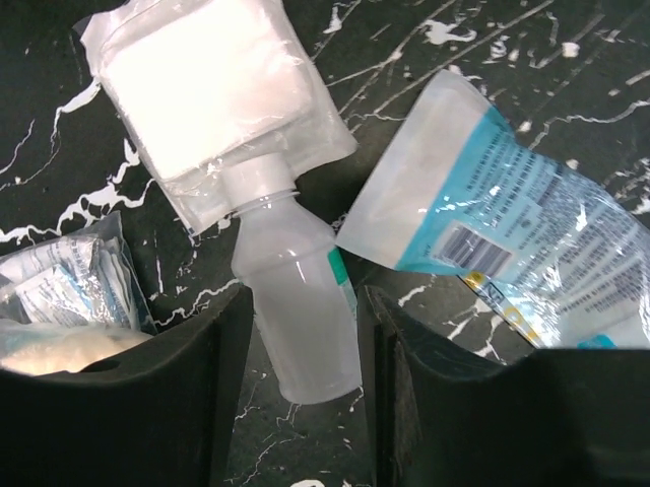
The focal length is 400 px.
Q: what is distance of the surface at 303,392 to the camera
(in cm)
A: ~15.8 centimetres
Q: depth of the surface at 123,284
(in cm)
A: ~19.3 centimetres
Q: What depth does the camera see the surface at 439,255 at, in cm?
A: ~16.1 centimetres
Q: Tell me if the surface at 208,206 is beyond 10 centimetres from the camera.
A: yes
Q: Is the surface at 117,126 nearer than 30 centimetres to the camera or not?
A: yes
